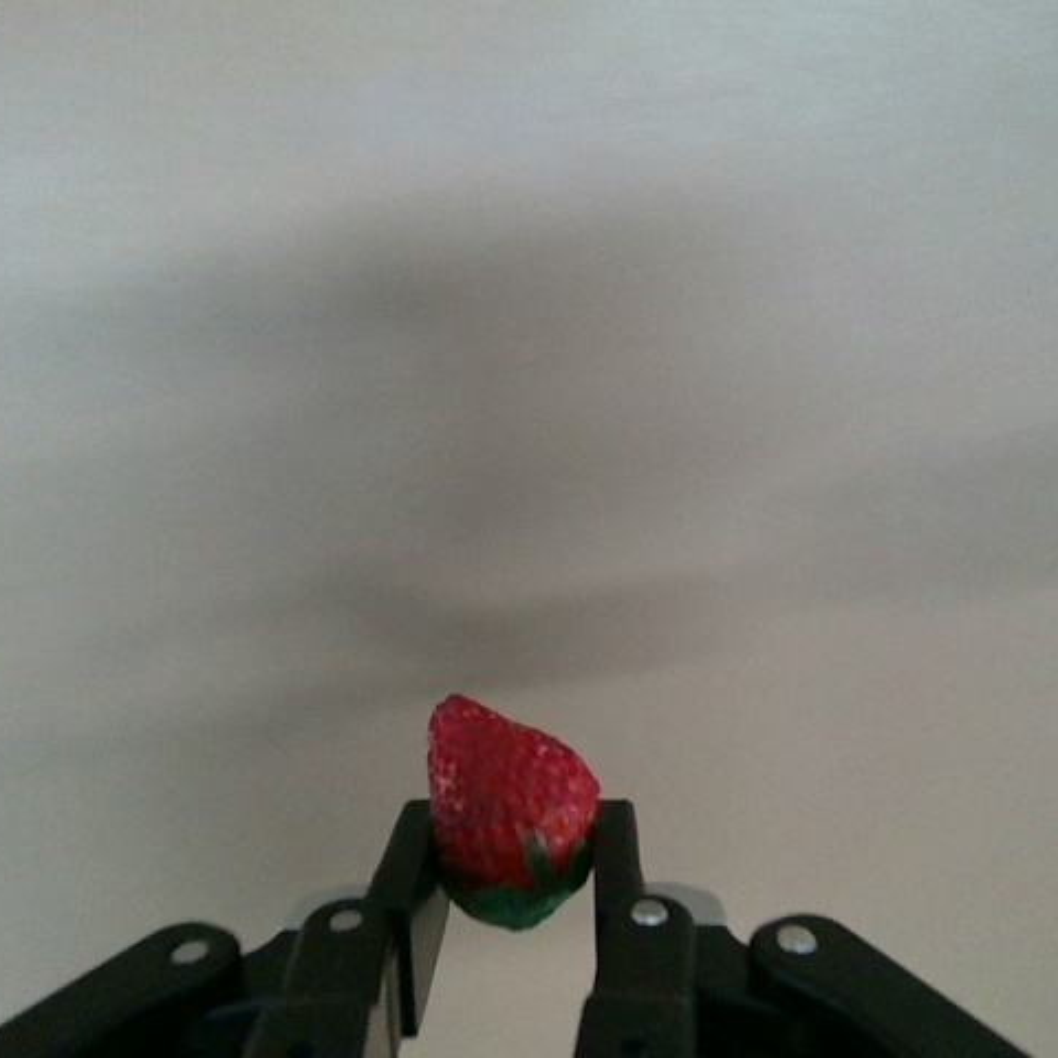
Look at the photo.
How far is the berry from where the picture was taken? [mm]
About 133 mm
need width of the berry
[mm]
About 28 mm
